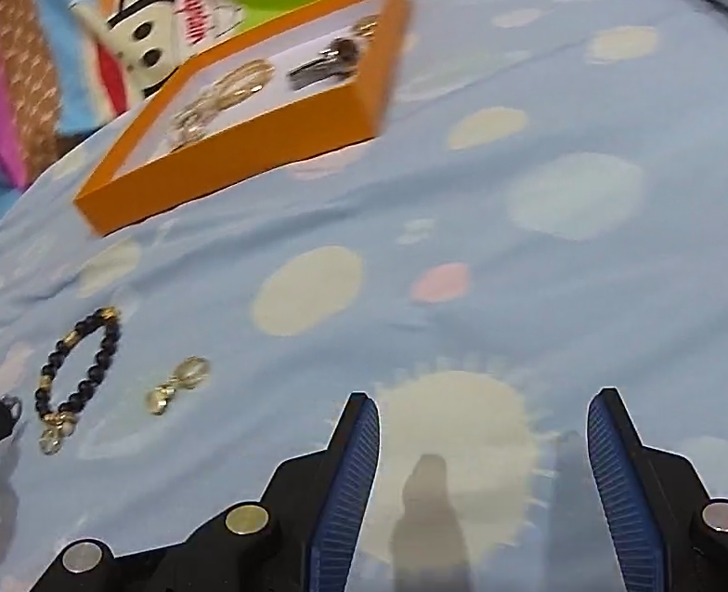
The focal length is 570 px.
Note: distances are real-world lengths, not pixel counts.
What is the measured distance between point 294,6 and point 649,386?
21.37 inches

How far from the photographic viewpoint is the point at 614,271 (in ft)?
0.517

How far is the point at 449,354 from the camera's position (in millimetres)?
167

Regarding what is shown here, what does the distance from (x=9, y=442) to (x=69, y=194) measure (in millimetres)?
272

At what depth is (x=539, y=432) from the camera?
13.7 centimetres

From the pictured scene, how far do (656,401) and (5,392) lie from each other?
13.08 inches

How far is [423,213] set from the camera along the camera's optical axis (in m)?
0.216

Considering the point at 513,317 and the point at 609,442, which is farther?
the point at 513,317

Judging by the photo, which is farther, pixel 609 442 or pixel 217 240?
pixel 217 240

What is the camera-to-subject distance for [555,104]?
22.8cm

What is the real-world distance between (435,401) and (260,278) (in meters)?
0.106

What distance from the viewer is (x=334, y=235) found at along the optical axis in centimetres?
23.3

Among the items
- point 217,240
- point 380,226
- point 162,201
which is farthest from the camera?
point 162,201

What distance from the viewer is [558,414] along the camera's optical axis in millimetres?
138

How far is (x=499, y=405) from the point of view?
0.148 m

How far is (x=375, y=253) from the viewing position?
214 mm

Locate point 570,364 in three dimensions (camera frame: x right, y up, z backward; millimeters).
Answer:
(54, -19, -145)

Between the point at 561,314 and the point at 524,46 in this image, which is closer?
the point at 561,314

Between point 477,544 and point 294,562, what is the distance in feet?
0.216

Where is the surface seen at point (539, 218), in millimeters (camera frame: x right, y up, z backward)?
(59, 26, -187)

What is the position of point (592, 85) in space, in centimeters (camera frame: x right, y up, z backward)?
(9.8, 9.3, -22.6)

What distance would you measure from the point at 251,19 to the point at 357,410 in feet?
1.837

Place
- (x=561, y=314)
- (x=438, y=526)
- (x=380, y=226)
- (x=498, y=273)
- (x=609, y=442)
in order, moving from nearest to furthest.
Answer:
(x=609, y=442), (x=438, y=526), (x=561, y=314), (x=498, y=273), (x=380, y=226)
